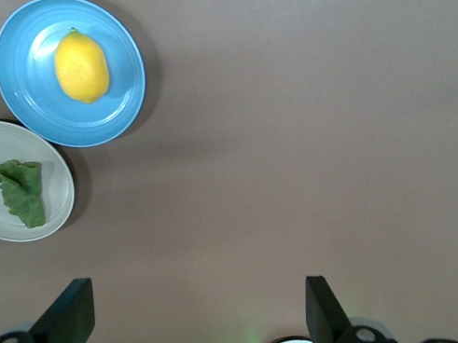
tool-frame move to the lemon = Left: 15.9 centimeters / up: 13.6 centimeters / forward: 28.5 centimeters
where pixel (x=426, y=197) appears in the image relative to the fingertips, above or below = Above
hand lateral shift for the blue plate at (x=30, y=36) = Left: 24.1 centimeters
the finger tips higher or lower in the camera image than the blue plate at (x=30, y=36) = Lower
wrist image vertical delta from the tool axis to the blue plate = Up: 17.3 centimeters
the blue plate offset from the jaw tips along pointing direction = 33.3 centimeters
